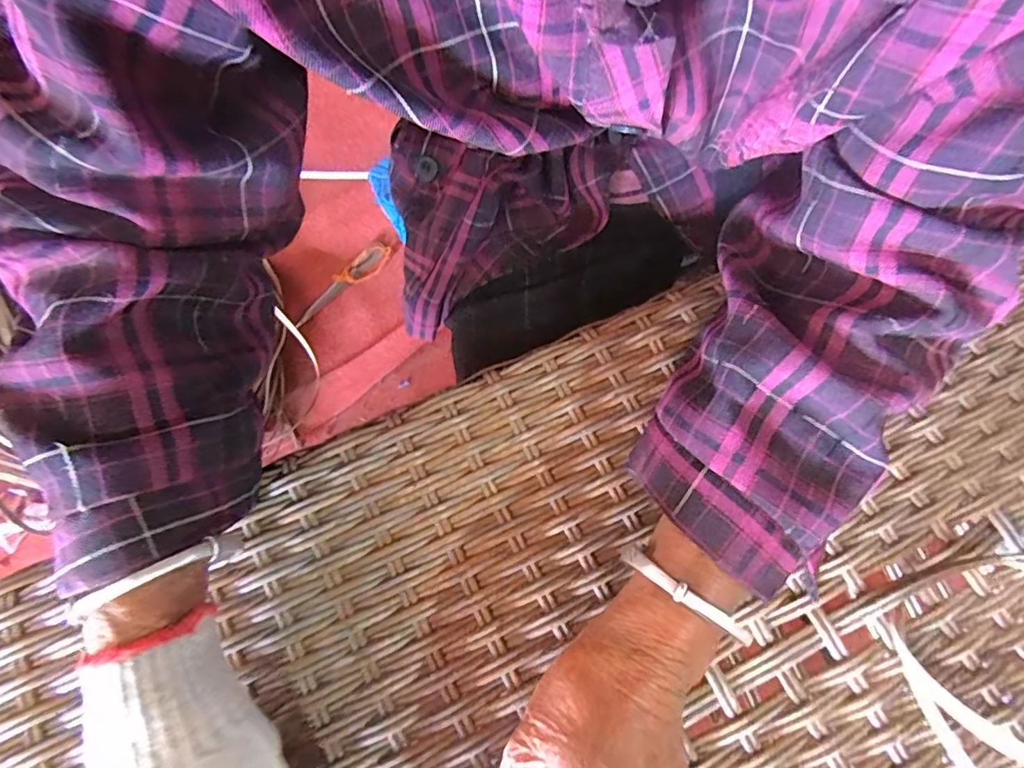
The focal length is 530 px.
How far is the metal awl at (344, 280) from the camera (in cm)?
77.5
